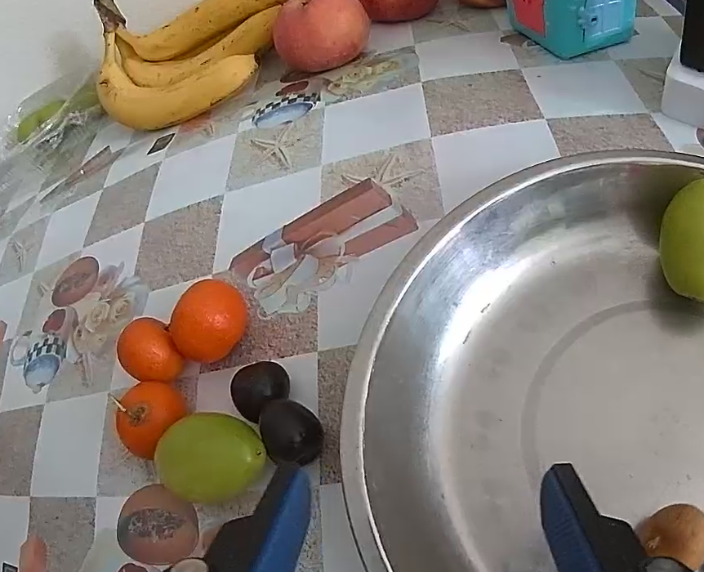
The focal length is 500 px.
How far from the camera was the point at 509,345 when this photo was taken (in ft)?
0.637

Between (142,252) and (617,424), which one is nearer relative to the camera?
(617,424)

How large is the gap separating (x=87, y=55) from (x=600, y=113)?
0.519 m

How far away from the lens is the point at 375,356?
17.7cm

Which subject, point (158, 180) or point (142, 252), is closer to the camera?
point (142, 252)

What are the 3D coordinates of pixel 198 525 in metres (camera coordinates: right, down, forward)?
(-0.071, 0.102, 0.197)

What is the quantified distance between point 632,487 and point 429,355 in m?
0.092

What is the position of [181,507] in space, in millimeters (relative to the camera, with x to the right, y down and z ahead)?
(-81, 98, 204)

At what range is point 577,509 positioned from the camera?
8.2 cm

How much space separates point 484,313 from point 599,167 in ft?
0.268

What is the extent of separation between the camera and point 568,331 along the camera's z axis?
0.621ft

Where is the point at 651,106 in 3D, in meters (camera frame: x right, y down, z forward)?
(0.171, -0.113, 0.246)

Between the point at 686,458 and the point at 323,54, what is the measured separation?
33.0 centimetres

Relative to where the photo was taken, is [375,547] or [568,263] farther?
[568,263]

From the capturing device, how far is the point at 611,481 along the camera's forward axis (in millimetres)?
152

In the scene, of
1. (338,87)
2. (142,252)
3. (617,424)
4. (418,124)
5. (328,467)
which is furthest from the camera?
(338,87)

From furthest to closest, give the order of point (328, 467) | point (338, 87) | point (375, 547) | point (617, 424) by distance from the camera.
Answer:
point (338, 87) → point (328, 467) → point (617, 424) → point (375, 547)

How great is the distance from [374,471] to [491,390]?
0.193ft

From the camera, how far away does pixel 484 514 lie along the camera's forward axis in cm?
16.1

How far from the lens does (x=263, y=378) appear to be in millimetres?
206

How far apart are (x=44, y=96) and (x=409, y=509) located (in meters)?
0.599

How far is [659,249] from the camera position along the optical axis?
0.191 meters

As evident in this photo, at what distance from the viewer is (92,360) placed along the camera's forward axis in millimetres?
276
